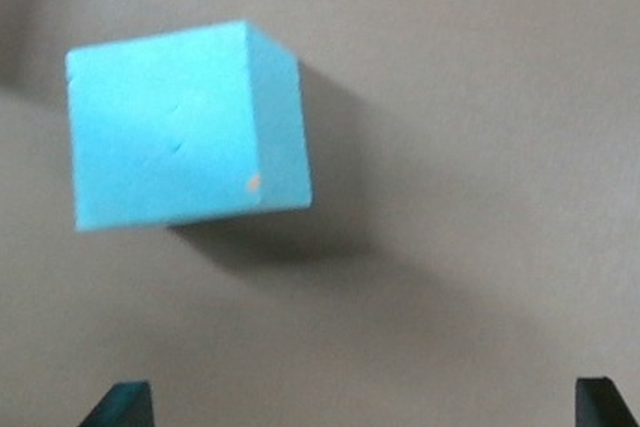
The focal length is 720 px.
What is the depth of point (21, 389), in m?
0.281
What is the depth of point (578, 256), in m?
0.262
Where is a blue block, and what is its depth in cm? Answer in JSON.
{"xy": [189, 134], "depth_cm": 22.2}
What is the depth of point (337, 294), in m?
0.270
